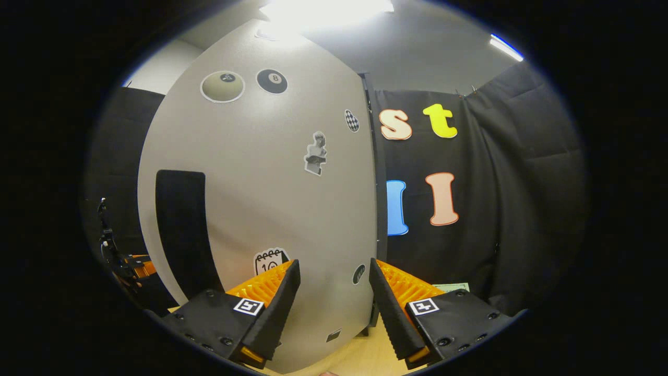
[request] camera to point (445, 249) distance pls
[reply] 62.8 centimetres
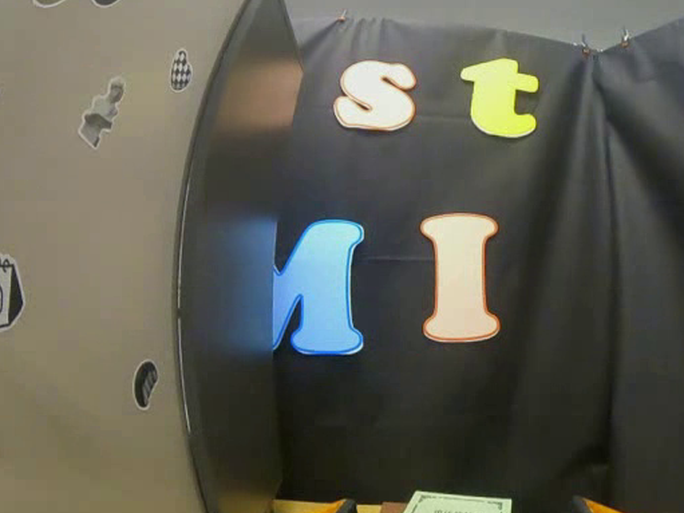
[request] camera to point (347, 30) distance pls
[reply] 93.8 centimetres
